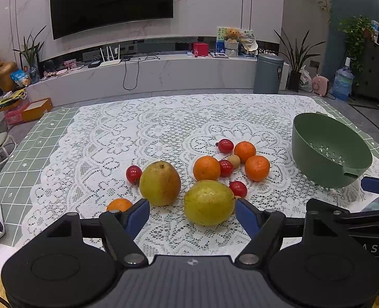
(1) What depth would a depth sensor at the camera report for the empty green colander bowl at 330,151, in millimetres?
Solution: 399 millimetres
(2) What is the distance between the green grid mat at 34,148 and the point at 328,155, measured point to point, in millimetres?
Solution: 785 millimetres
(3) How much distance separates the camera from the green grid mat at 34,148, in millimetres?
Solution: 427 millimetres
(4) Checking: how far is the point at 328,155 from my camera right now, in millimetres?
Solution: 398 millimetres
(5) What distance is the point at 187,164 from the camera at, in millimetres?
Solution: 381 millimetres
